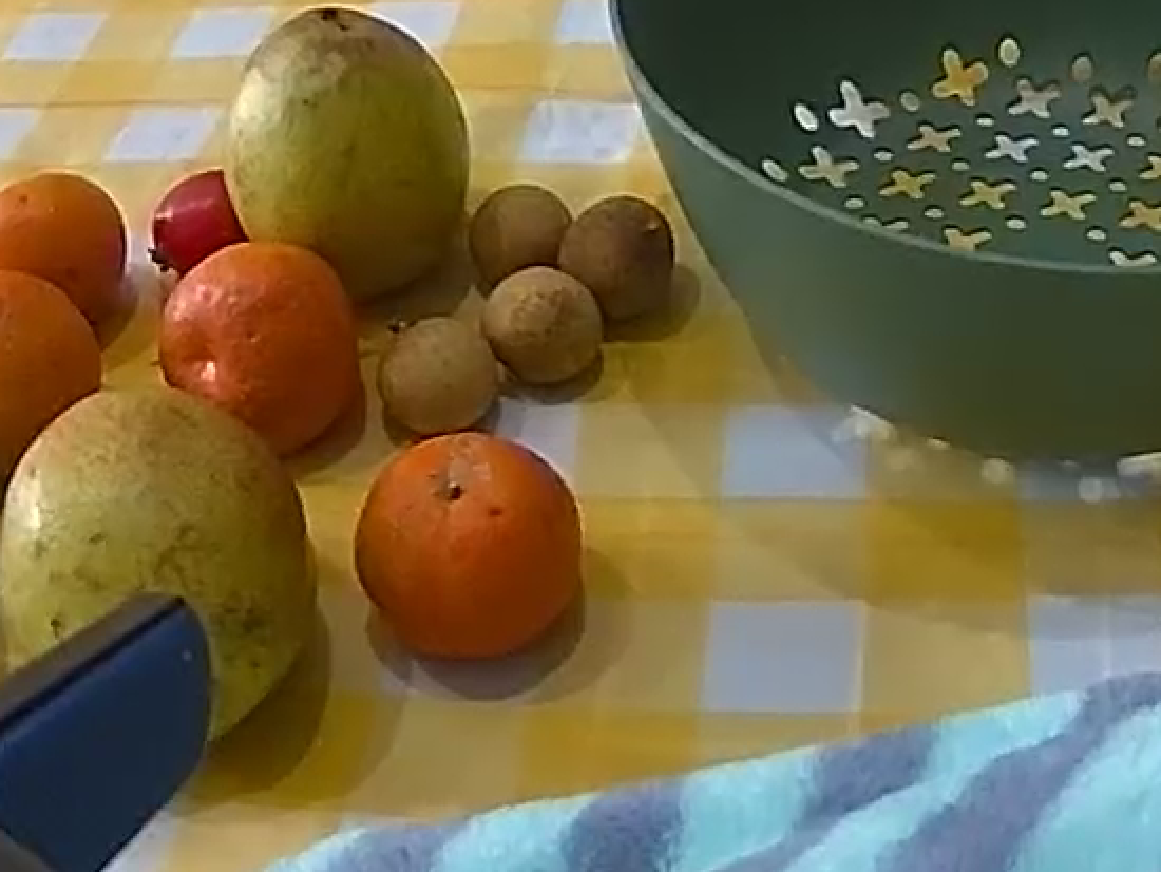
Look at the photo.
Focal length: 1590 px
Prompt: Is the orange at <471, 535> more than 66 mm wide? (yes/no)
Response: No.

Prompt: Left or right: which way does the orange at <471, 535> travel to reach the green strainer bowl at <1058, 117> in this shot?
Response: Right.

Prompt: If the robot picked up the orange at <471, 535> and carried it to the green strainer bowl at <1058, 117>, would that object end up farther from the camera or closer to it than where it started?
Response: Farther.

